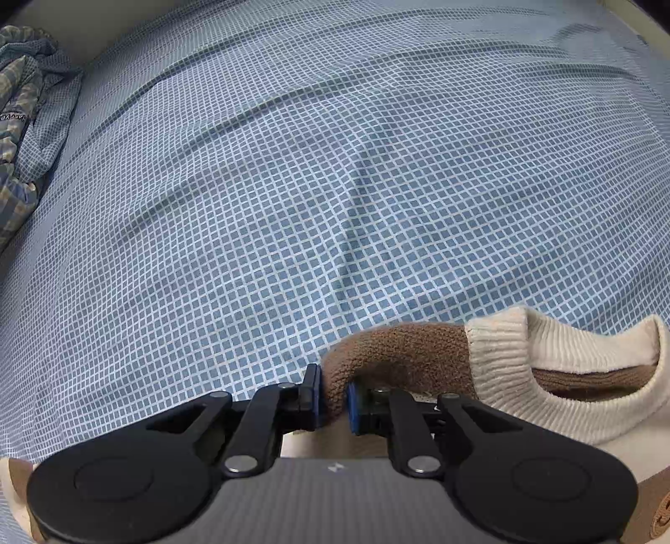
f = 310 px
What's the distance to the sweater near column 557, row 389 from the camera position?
14cm

